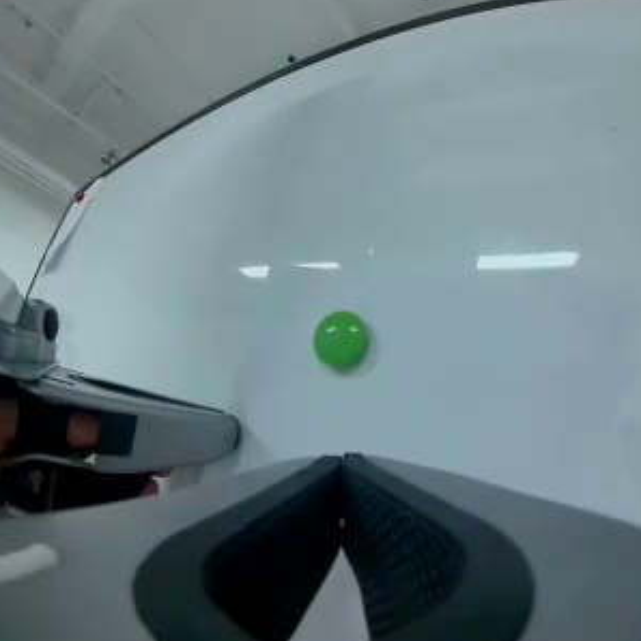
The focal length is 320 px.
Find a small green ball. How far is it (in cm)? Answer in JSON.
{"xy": [338, 338], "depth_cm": 16.5}
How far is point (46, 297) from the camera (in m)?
0.450
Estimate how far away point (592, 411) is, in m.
0.107
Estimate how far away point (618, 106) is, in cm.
15.2
